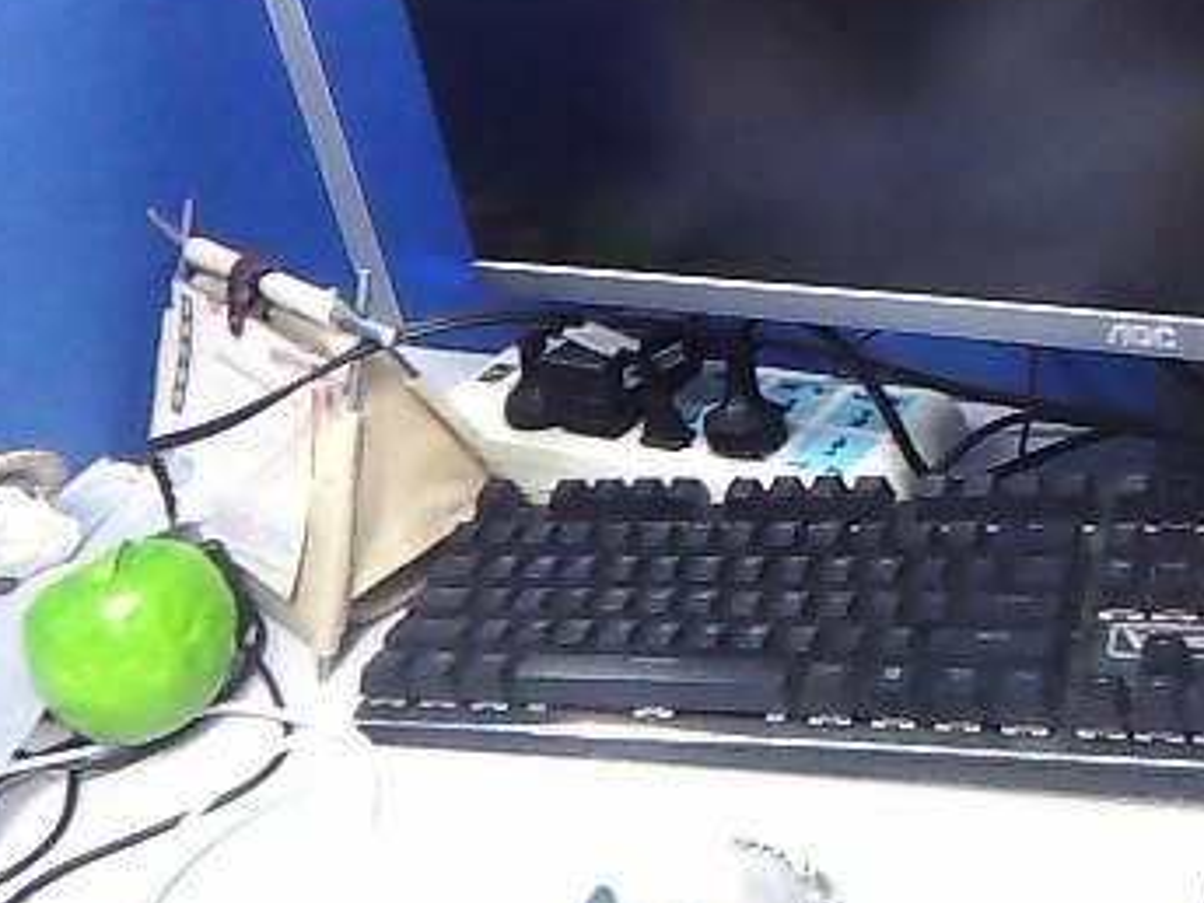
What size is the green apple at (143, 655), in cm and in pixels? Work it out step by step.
Real size ≈ 7.7 cm
Edge pixels: (94, 558), (179, 727)
Size in the image = √((179 - 94)² + (727 - 558)²) = 189 px
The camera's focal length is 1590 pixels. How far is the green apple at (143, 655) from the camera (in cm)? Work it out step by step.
Depth = focal length × real size / size in the image = 1590 × 7.7 / 189 = 64.8 cm
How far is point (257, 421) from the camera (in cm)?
73.2
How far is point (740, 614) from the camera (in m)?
0.616
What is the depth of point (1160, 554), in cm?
58.7
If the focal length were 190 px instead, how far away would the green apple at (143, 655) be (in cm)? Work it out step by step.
Depth = focal length × real size / size in the image = 190 × 7.7 / 189 = 7.7 cm
